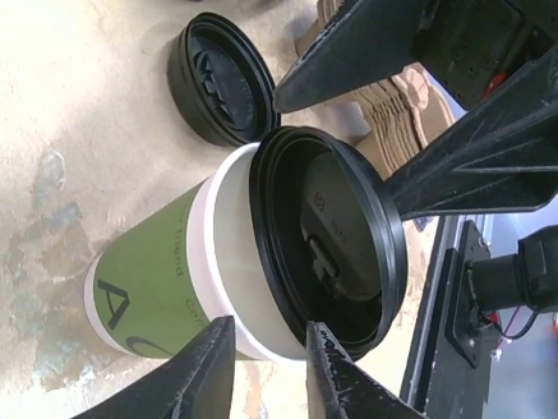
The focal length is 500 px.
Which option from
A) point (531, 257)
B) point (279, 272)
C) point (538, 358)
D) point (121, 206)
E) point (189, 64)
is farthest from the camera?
point (538, 358)

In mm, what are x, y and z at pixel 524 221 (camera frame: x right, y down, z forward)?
(429, 21, 854)

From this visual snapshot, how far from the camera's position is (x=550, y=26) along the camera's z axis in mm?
175

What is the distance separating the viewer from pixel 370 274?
15.6 cm

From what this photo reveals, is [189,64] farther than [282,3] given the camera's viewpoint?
No

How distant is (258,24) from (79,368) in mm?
307

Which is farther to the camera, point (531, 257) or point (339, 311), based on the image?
point (531, 257)

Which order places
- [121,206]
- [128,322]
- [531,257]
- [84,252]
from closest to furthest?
[128,322], [84,252], [121,206], [531,257]

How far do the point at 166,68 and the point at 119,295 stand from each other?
0.173 m

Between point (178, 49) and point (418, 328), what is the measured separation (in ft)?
1.145

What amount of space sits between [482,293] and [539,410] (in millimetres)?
274

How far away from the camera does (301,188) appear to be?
179 millimetres

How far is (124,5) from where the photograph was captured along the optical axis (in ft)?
1.041

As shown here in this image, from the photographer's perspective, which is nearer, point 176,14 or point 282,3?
point 176,14

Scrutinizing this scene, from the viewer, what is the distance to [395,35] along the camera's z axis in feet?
0.719

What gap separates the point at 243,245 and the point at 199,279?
18 mm

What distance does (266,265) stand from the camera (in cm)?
16.3

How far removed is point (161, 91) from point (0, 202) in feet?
0.418

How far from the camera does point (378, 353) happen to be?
42.7 centimetres

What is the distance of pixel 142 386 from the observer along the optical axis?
0.092m

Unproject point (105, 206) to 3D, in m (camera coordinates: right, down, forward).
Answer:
(-0.092, -0.001, 0.266)

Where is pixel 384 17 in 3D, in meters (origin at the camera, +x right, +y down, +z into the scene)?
(0.043, -0.078, 0.208)

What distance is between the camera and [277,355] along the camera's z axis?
164mm
